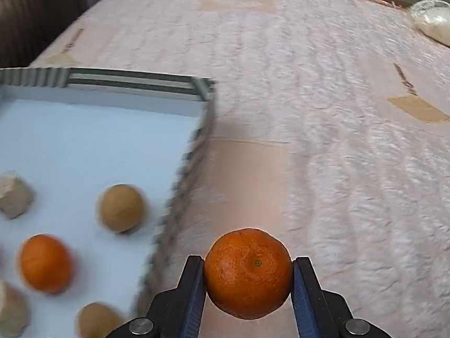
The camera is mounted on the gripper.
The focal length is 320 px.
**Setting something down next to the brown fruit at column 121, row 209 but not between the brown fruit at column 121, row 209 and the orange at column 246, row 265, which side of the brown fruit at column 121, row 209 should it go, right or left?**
Left.

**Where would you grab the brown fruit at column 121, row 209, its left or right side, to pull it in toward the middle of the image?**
Right.

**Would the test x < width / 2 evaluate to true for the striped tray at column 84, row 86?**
Yes.

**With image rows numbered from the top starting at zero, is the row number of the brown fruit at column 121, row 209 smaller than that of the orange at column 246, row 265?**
Yes.

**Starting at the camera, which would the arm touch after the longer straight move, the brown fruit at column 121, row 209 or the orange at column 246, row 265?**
The brown fruit.

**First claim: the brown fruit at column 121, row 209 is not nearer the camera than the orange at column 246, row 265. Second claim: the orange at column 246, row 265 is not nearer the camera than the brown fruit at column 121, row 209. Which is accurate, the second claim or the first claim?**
The first claim.

